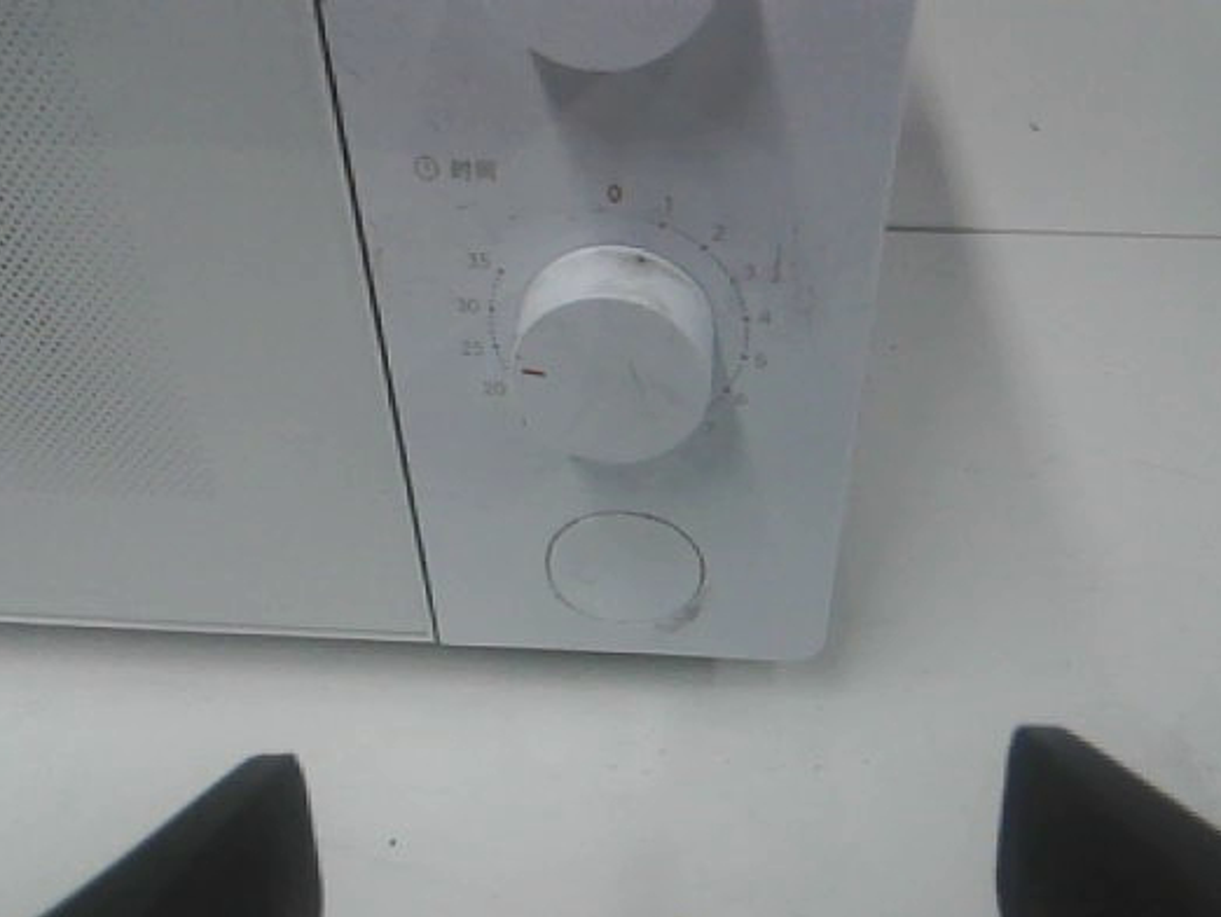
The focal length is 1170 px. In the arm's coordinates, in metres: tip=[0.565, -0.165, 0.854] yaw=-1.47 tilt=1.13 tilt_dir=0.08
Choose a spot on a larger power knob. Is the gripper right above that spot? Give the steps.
Larger power knob: pixel (614, 375)
Spot straight below the gripper: below the picture
Offset right in the picture ~ -0.001 m
Offset up in the picture ~ 0.101 m
Picture right, in the arm's axes = (cos(yaw), sin(yaw)) = (cos(-1.47), sin(-1.47)) = (0.101, -0.995)
Picture up, in the arm's axes = (-sin(yaw), cos(yaw)) = (0.995, 0.101)
Move = offset right * picture right + offset up * picture up = -0.001 * (0.101, -0.995) + 0.101 * (0.995, 0.101) = (0.100, 0.011) m
Target = tip + move = (0.565, -0.165) + (0.100, 0.011) = (0.665, -0.154) m
Length of the move = sqrt(0.100**2 + 0.011**2) = 0.101 m
Lined up (within 0.02 m)? 0.101 >= 0.02, so no
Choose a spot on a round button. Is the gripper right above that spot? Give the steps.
Round button: pixel (618, 567)
Spot straight below the gripper: below the picture
Offset right in the picture ~ 0.003 m
Offset up in the picture ~ 0.111 m
Picture right, in the arm's axes = (cos(yaw), sin(yaw)) = (cos(-1.47), sin(-1.47)) = (0.101, -0.995)
Picture up, in the arm's axes = (-sin(yaw), cos(yaw)) = (0.995, 0.101)
Move = offset right * picture right + offset up * picture up = 0.003 * (0.101, -0.995) + 0.111 * (0.995, 0.101) = (0.111, 0.008) m
Target = tip + move = (0.565, -0.165) + (0.111, 0.008) = (0.676, -0.157) m
Length of the move = sqrt(0.111**2 + 0.008**2) = 0.111 m
Lined up (within 0.02 m)? 0.111 >= 0.02, so no
